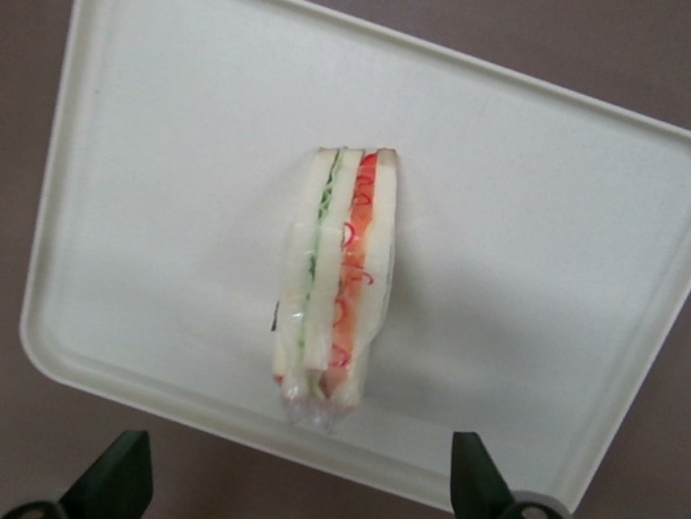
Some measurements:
Question: Work out how far the tray at pixel (x=537, y=256) is from the sandwich at pixel (x=337, y=275). (Unit: centimeters) Roughly is fine. Just the number.
Answer: 14

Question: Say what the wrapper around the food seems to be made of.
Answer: Clear plastic film

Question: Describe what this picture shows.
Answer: A wrapped sandwich with green and reddish-orange fillings lies on a white tray on a brownish surface, with two dark gripper fingers at the bottom edge.

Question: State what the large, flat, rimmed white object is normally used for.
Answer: Holding or carrying items

